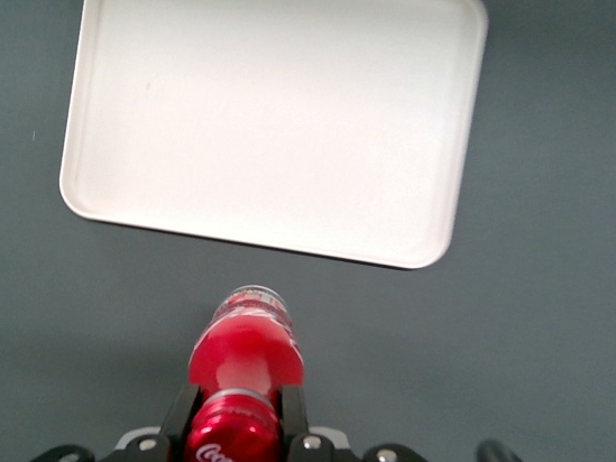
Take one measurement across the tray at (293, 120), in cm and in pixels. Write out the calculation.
True size ≈ 38.2 cm
Edges: (74, 78), (466, 134)
Apparent size = √((466 − 74)² + (134 − 78)²) = 396 px
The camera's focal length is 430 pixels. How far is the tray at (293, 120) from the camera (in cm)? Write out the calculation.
Depth = focal length × true size ÷ apparent size = 430 × 38.2 ÷ 396 = 41.5 cm
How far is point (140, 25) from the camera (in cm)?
41.3
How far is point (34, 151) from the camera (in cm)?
41.9
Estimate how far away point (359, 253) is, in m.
0.418
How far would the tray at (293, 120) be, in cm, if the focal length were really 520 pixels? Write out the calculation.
Depth = focal length × true size ÷ apparent size = 520 × 38.2 ÷ 396 = 50.2 cm
